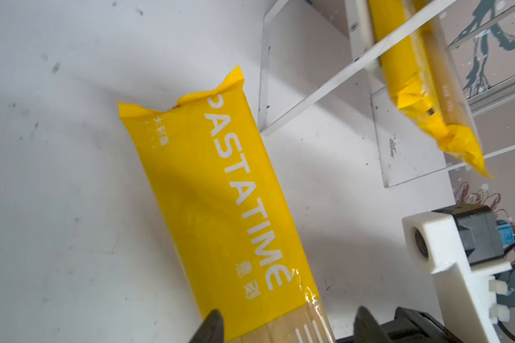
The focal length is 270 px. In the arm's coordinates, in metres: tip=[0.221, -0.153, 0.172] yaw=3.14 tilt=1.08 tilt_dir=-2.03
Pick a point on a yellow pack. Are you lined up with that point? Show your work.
Yellow pack: pixel (198, 144)
Where the gripper would land, going straight down: (141, 313)
Gap right in the picture ~ -0.012 m, after correcting for the viewing angle (in raw pixels, the point is right of the landing spot)
Gap up in the picture ~ 0.092 m
Picture right, in the arm's axes = (cos(yaw), sin(yaw)) = (cos(3.14), sin(3.14)) = (-1.000, 0.002)
Picture up, in the arm's axes = (-sin(yaw), cos(yaw)) = (-0.002, -1.000)
Move = gap right * picture right + gap up * picture up = -0.012 * (-1.000, 0.002) + 0.092 * (-0.002, -1.000) = (0.012, -0.092) m
New position = tip + move = (0.221, -0.153) + (0.012, -0.092) = (0.233, -0.245) m
Length of the move = sqrt(0.012**2 + (-0.092)**2) = 0.093 m
Lined up (within 0.02 m)? 0.093 >= 0.02, so no
